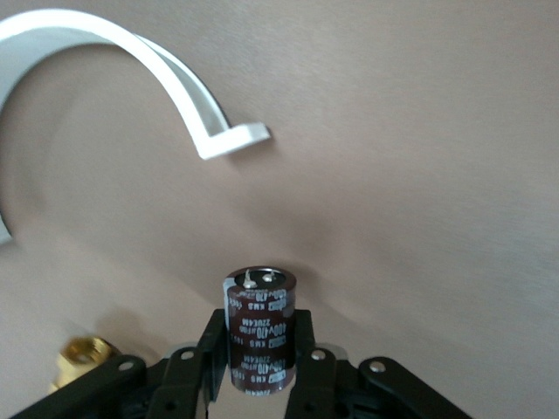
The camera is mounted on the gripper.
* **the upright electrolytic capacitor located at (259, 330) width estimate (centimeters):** 2.7
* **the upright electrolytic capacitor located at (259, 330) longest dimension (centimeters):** 5.2
